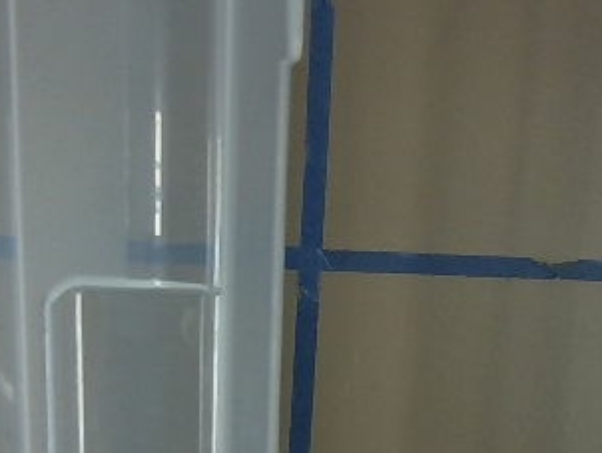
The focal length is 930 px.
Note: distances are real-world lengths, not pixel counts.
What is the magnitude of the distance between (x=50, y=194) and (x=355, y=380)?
0.157m

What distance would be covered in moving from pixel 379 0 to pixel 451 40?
35 millimetres

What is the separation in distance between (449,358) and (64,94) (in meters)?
0.205

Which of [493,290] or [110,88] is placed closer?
[110,88]

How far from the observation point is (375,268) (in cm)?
41.9

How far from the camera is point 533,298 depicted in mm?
426

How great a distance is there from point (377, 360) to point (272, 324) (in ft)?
0.697

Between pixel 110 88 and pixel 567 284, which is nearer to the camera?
pixel 110 88

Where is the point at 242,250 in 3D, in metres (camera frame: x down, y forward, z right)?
(0.006, 0.225, -0.014)

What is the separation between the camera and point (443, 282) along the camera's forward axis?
1.385 feet

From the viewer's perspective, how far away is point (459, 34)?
0.401m

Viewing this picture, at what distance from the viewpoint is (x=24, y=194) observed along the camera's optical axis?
1.323 feet

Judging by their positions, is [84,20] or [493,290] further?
[493,290]

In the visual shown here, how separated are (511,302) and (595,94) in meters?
0.101

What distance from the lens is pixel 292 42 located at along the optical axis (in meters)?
0.216

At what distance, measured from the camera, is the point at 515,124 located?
410mm

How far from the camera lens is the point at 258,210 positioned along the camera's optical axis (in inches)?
8.78

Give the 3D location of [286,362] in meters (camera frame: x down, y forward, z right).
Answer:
(0.062, 0.426, -0.007)

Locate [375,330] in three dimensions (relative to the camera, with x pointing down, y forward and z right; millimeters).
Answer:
(48, 425, 34)

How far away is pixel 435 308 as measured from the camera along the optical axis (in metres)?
0.424

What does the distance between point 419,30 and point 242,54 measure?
198 millimetres
